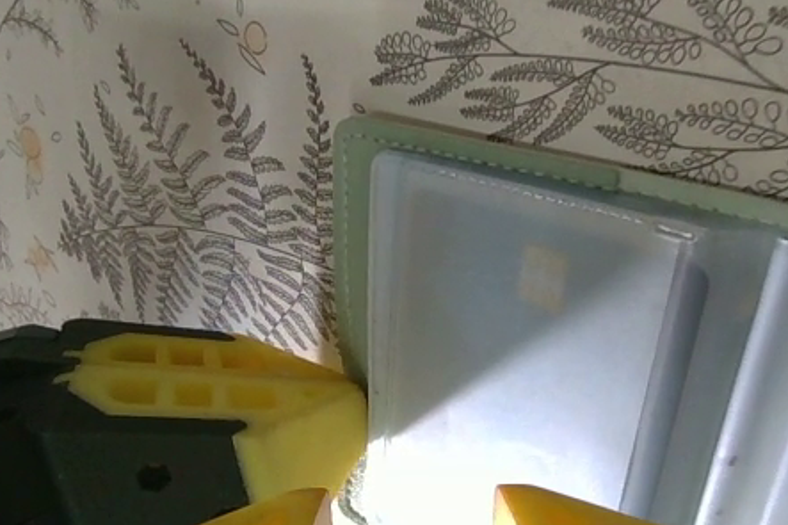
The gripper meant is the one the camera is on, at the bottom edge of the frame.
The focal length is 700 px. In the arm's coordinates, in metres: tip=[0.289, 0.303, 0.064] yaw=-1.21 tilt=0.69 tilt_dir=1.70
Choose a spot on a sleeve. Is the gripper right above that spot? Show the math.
Sleeve: pixel (525, 346)
Where the gripper would land: (554, 401)
Error right in the picture ~ -0.006 m
Error up in the picture ~ 0.010 m
Picture right, in the arm's axes = (cos(yaw), sin(yaw)) = (cos(-1.21), sin(-1.21)) = (0.353, -0.936)
Picture up, in the arm's axes = (-sin(yaw), cos(yaw)) = (0.936, 0.353)
Move = error right * picture right + error up * picture up = -0.006 * (0.353, -0.936) + 0.010 * (0.936, 0.353) = (0.007, 0.009) m
New position = tip + move = (0.289, 0.303) + (0.007, 0.009) = (0.296, 0.312) m
Distance to move = sqrt(0.007**2 + 0.009**2) = 0.011 m
Lined up (within 0.02 m)? 0.011 < 0.02, so yes
